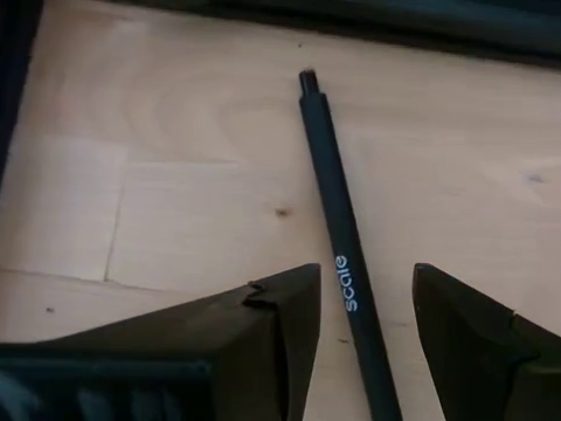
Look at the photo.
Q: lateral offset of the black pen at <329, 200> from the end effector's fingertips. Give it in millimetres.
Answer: 7 millimetres to the left, more or less.
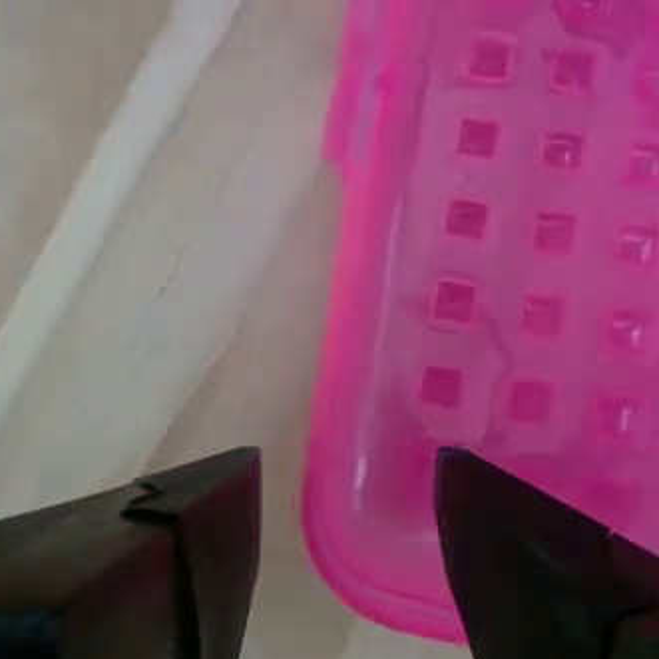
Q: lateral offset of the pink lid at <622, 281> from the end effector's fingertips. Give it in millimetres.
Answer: 60 millimetres to the right, more or less.
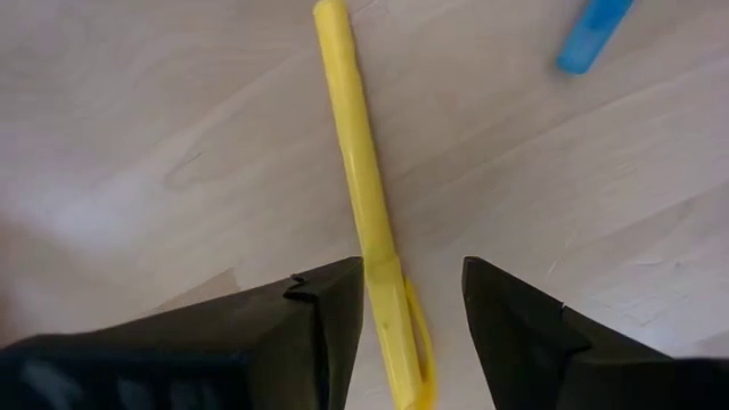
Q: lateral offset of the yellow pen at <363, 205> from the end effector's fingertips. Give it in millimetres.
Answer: 11 millimetres to the left, more or less.
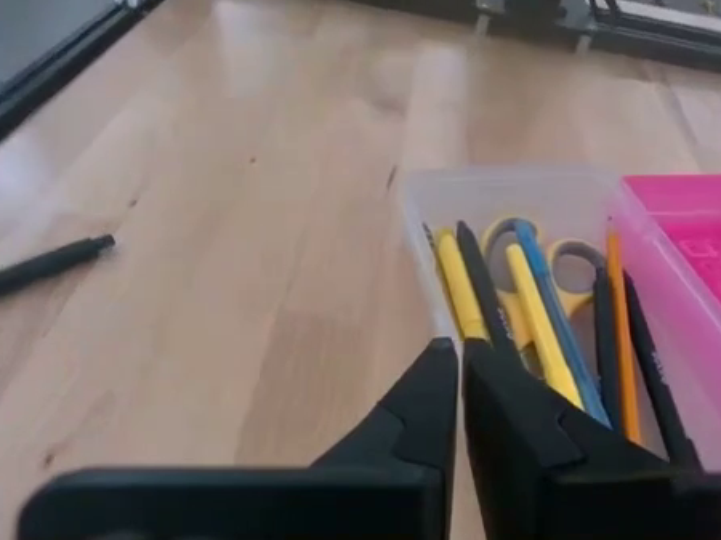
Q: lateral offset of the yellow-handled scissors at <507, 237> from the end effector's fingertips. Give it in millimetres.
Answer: 44 millimetres to the right, more or less.
